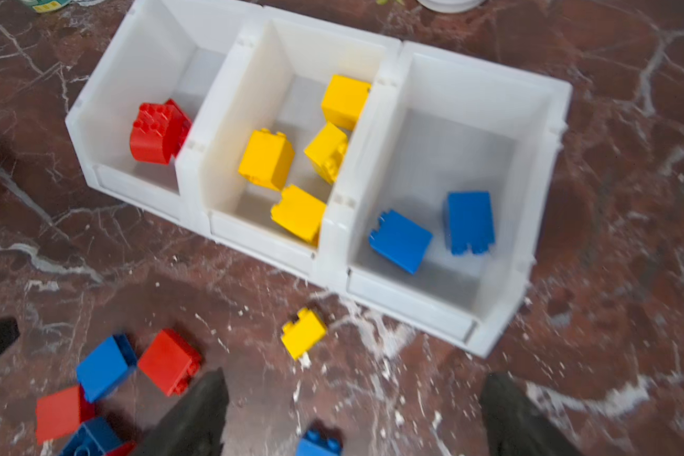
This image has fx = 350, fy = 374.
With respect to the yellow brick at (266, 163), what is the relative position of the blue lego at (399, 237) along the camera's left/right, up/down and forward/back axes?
10.9 centimeters right, 5.5 centimeters down, 3.2 centimeters back
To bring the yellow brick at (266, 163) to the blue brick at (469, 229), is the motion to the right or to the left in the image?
right
